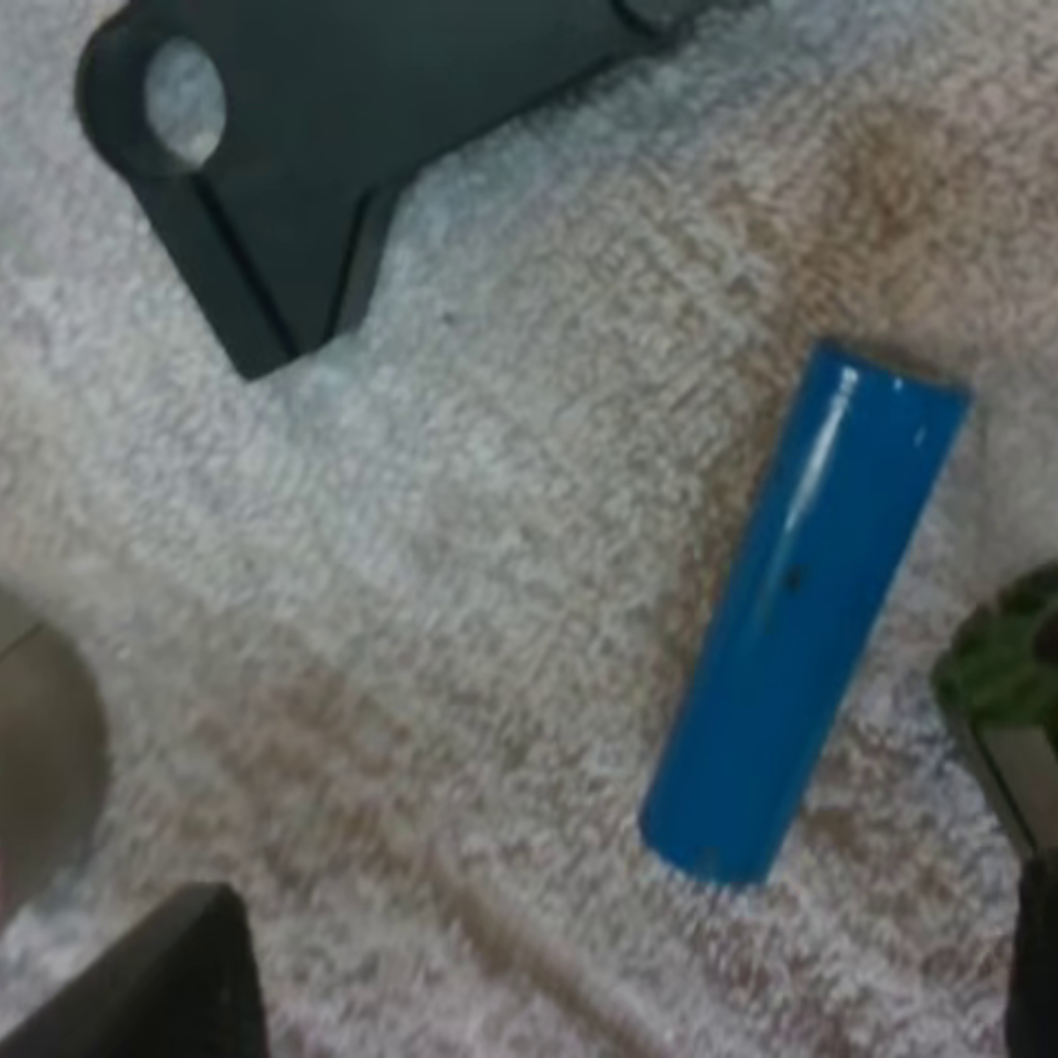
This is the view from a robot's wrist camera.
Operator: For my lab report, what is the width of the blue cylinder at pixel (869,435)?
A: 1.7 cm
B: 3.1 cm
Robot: A: 1.7 cm
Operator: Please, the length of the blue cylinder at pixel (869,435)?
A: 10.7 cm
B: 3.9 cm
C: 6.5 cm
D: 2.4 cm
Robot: C: 6.5 cm
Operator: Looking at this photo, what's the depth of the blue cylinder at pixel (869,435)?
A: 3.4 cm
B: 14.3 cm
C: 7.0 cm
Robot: B: 14.3 cm
